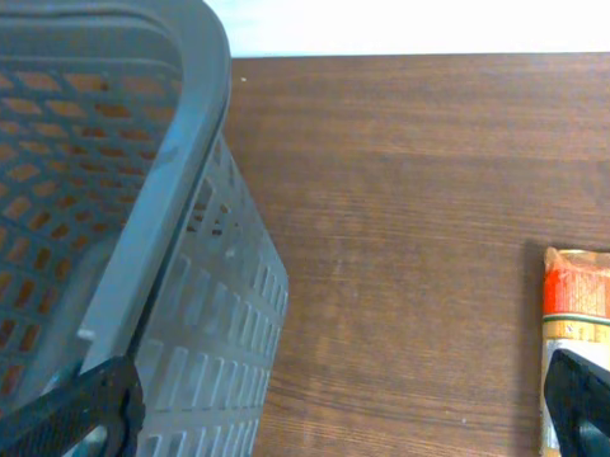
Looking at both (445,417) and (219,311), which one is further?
(445,417)

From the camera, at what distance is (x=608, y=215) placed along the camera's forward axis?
0.37 m

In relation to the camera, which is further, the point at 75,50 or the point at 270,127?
the point at 270,127

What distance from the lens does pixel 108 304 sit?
4.87 inches

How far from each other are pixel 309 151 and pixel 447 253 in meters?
0.20

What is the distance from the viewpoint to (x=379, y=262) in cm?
41.1

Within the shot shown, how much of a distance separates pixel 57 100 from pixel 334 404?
0.31 meters

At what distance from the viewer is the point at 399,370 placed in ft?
1.20

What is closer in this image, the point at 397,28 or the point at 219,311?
the point at 219,311

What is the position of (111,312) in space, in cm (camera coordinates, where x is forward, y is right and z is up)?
(12.2, -5.4, -2.4)

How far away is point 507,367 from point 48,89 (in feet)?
1.30

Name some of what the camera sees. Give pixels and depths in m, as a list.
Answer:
- cracker pack (603,326): 0.302 m
- grey slatted basket (92,191): 0.396 m

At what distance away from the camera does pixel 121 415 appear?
0.306 ft

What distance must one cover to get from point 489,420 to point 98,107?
0.37 meters

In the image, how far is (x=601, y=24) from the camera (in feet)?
1.39

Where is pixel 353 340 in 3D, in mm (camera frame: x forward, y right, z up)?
(386, 47, -106)

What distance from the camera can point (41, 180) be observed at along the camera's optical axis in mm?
373

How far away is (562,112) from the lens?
1.398 ft
